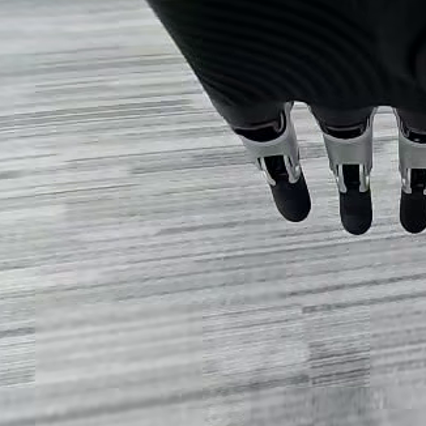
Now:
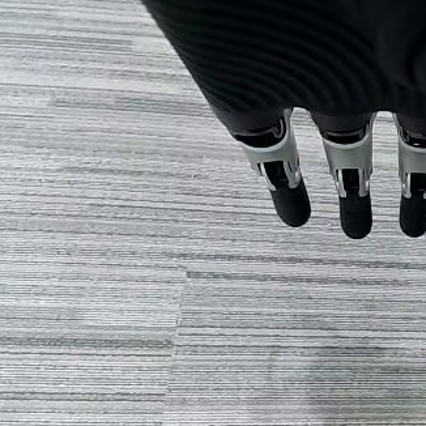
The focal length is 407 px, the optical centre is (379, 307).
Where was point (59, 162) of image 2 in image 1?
[154, 225]
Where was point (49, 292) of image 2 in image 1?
[177, 349]
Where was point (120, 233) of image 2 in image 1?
[230, 282]
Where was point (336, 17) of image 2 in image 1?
on the gripper
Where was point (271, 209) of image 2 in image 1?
[361, 236]
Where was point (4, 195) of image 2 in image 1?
[109, 264]
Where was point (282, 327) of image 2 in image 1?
[402, 343]
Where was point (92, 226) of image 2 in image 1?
[202, 280]
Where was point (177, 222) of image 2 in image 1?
[279, 263]
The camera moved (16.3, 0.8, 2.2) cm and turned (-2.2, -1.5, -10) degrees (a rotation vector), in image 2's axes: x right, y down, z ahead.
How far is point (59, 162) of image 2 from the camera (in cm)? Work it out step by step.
In image 1: (154, 225)
Lens distortion: small
Without the rotation = (154, 225) rotated by (2.2, 1.5, 10) degrees = (184, 173)
Parallax in x = 184 - 59 = 125 px
Pixels from centre = 184 - 379 = -195 px
Depth = (focal length · move right - pixels from centre · move ahead) / parallax = (407 · 16.3 - (-195) · 2.2) / 125 = (6634.1 - (-429)) / 125 = 7063.1 / 125 = 56.5 cm
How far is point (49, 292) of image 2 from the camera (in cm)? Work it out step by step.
In image 1: (177, 349)
Lens distortion: small
Without the rotation = (177, 349) rotated by (2.2, 1.5, 10) degrees = (188, 299)
Parallax in x = 188 - 49 = 139 px
Pixels from centre = 188 - 379 = -191 px
Depth = (focal length · move right - pixels from centre · move ahead) / parallax = (407 · 16.3 - (-191) · 2.2) / 139 = (6634.1 - (-420.2)) / 139 = 7054.3 / 139 = 50.8 cm
